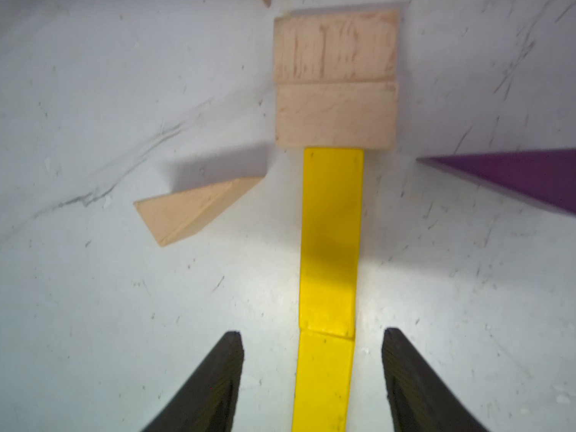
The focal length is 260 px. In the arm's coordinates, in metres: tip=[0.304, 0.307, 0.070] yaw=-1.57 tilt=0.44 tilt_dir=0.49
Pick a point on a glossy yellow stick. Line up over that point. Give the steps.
Glossy yellow stick: at (330, 244)
Where the gripper would land: (328, 295)
Gap right in the picture ≈ 0.000 m
Gap up in the picture ≈ 0.026 m
Picture right, in the arm's axes = (cos(yaw), sin(yaw)) = (cos(-1.57), sin(-1.57)) = (0.001, -1.000)
Picture up, in the arm's axes = (-sin(yaw), cos(yaw)) = (1.000, 0.001)
Move = gap right · picture right + gap up · picture up = 0.000 · (0.001, -1.000) + 0.026 · (1.000, 0.001) = (0.026, 0.000) m
New position = tip + move = (0.304, 0.307) + (0.026, 0.000) = (0.330, 0.307) m
Length of the move = √(0.026² + 0.000²) = 0.026 m
Lined up before moving (within 0.02 m)? 0.026 ≥ 0.02, so no
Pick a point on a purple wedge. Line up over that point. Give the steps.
Purple wedge: at (534, 180)
Where the gripper would land: (328, 295)
Gap right in the picture ≈ 0.081 m
Gap up in the picture ≈ 0.057 m
Picture right, in the arm's axes = (cos(yaw), sin(yaw)) = (cos(-1.57), sin(-1.57)) = (0.001, -1.000)
Picture up, in the arm's axes = (-sin(yaw), cos(yaw)) = (1.000, 0.001)
Move = gap right · picture right + gap up · picture up = 0.081 · (0.001, -1.000) + 0.057 · (1.000, 0.001) = (0.057, -0.081) m
New position = tip + move = (0.304, 0.307) + (0.057, -0.081) = (0.361, 0.226) m
Length of the move = √(0.057² + (-0.081)²) = 0.099 m
Lined up before moving (within 0.02 m)? 0.099 ≥ 0.02, so no
